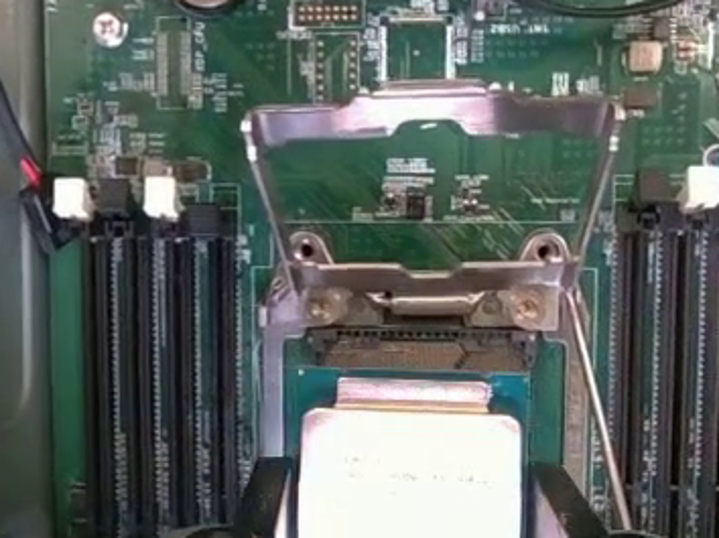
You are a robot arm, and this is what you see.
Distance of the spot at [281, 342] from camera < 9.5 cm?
no

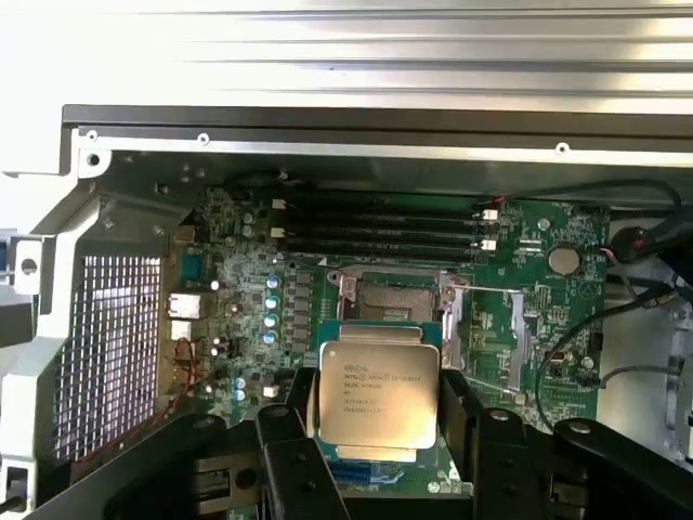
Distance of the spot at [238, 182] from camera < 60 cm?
yes

